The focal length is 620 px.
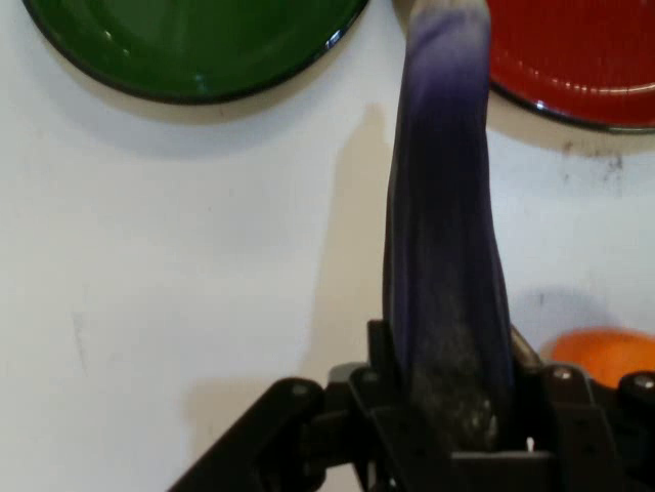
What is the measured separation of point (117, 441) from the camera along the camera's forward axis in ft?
1.19

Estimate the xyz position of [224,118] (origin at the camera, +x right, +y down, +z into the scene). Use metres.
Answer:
(-0.062, -0.076, 0.373)

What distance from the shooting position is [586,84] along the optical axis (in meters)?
0.35

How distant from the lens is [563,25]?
356 millimetres

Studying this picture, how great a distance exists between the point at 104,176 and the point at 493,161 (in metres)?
0.23

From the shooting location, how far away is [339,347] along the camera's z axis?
35.7cm

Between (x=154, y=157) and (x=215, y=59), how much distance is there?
68 mm

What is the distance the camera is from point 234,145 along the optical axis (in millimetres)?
371

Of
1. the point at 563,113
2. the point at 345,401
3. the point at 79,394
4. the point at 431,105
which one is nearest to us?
the point at 345,401

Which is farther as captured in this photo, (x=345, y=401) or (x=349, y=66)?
(x=349, y=66)

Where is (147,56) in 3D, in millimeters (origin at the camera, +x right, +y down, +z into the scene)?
(-107, -112, 370)

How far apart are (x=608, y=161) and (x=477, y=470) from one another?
0.961 ft

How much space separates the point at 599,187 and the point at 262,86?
0.20 meters

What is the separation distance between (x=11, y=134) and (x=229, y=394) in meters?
0.21

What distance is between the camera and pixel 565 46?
35.4 centimetres

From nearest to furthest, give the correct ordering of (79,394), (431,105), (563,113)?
1. (431,105)
2. (563,113)
3. (79,394)

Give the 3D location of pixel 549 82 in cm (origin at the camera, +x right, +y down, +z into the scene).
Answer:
(12.3, -9.1, 34.8)

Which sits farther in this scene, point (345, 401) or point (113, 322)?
point (113, 322)

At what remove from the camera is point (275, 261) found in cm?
36.3

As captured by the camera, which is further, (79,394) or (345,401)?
(79,394)

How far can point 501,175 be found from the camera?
357 mm

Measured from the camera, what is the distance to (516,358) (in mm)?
155

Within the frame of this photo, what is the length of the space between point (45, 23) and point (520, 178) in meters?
0.28
